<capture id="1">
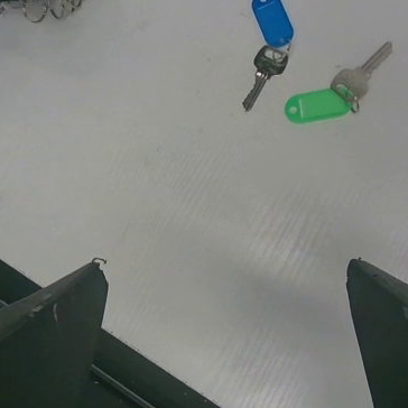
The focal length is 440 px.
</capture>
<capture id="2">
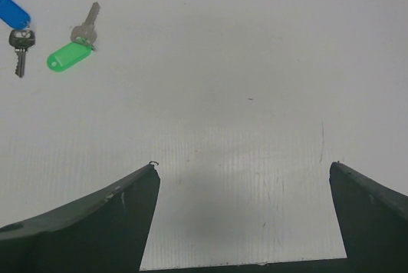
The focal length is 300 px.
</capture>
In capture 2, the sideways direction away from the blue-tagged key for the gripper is right.
